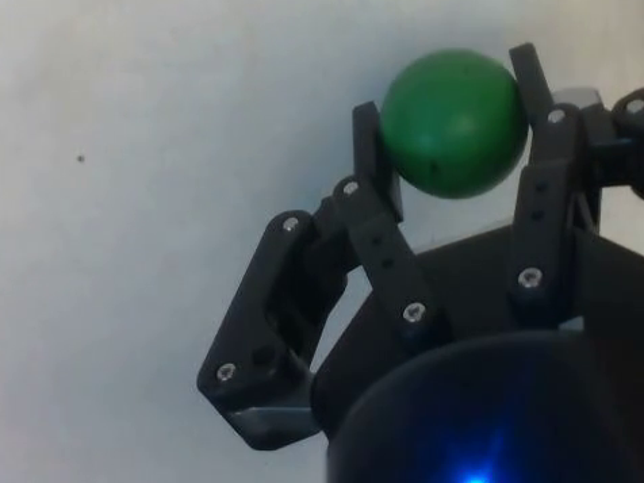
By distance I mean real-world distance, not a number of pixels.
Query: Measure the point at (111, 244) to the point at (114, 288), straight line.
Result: 2.7 cm.
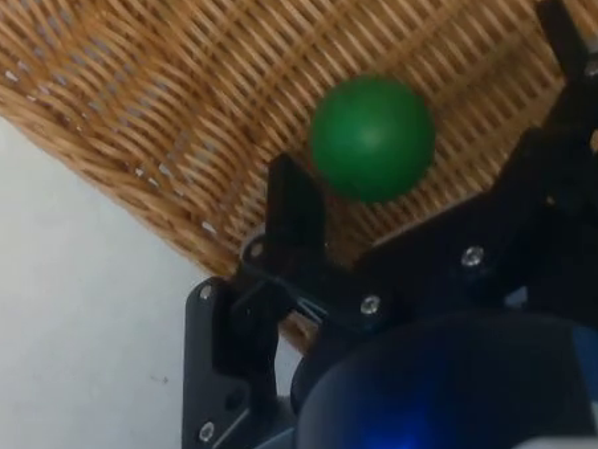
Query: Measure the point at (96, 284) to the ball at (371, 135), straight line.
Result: 16.5 cm.
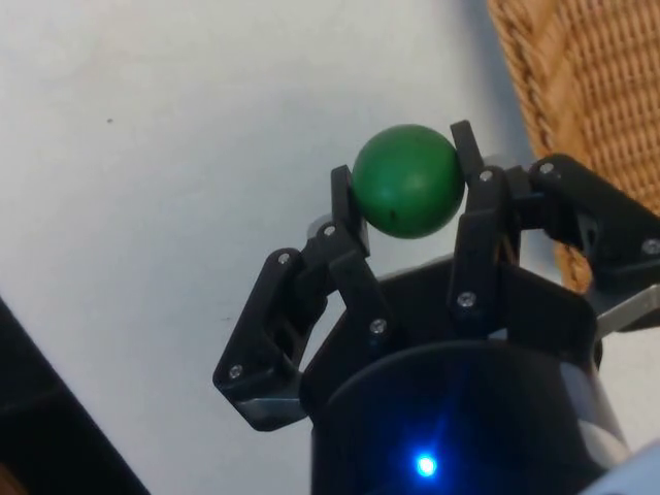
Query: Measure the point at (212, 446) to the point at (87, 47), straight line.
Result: 39.1 cm.
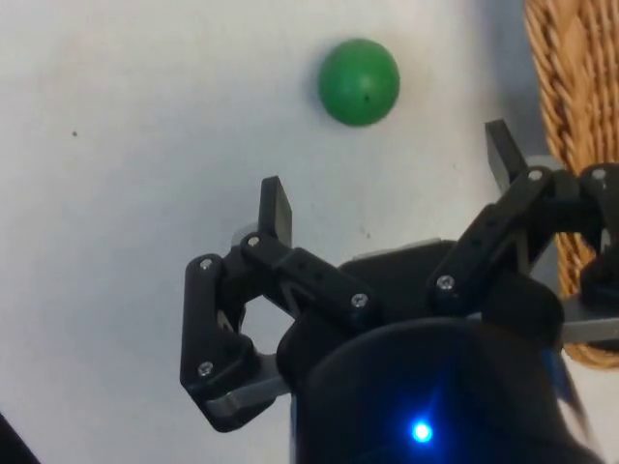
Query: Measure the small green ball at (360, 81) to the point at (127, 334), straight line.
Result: 26.9 cm.
